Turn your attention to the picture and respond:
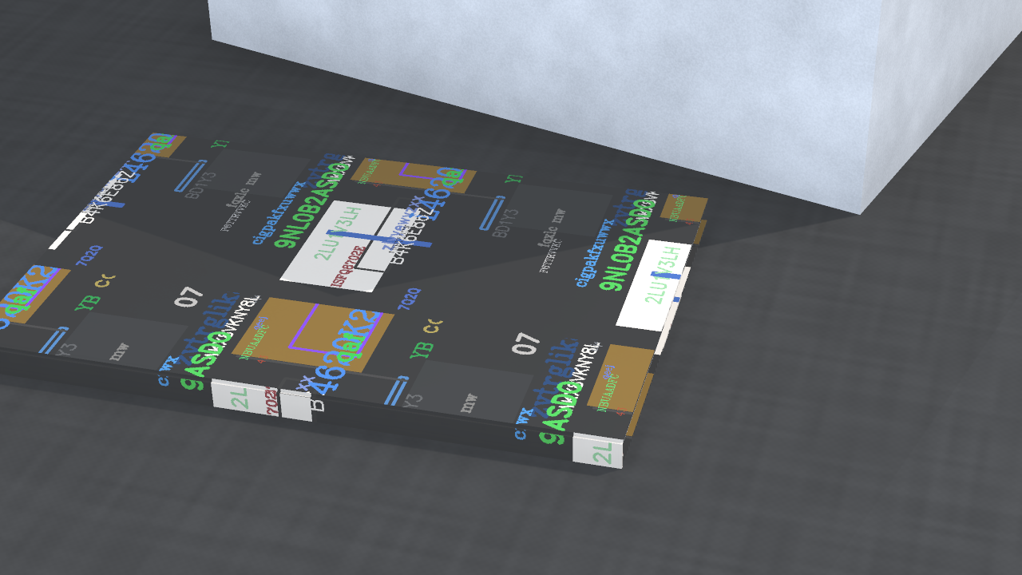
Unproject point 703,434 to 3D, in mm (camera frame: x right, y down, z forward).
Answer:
(58, 45, 569)

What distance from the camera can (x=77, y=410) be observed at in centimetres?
58.3

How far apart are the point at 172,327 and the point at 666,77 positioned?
0.211 metres

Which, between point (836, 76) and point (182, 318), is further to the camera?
point (836, 76)

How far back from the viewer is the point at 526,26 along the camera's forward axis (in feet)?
2.354

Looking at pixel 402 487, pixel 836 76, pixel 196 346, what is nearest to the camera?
pixel 402 487

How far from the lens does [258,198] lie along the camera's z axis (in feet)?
2.210

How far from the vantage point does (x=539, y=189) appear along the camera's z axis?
0.676 meters

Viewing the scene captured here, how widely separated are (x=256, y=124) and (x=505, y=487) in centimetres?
25.1

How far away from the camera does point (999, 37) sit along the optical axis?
77.9 cm

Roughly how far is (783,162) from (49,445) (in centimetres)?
28.3

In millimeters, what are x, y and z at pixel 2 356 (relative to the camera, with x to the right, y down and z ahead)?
(-162, 22, 596)

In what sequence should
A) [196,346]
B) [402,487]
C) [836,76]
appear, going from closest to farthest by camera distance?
[402,487], [196,346], [836,76]

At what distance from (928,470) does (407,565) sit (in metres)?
0.157

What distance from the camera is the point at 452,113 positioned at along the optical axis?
75.0 cm

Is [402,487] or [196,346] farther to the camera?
[196,346]

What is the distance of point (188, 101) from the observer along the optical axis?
76.2cm

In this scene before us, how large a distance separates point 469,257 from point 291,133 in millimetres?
133

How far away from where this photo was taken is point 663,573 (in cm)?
51.6

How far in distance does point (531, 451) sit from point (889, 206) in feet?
0.645

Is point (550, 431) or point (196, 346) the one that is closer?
point (550, 431)

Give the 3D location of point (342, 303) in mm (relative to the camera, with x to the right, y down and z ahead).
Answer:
(-55, 5, 615)

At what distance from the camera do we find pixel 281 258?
63.9 centimetres
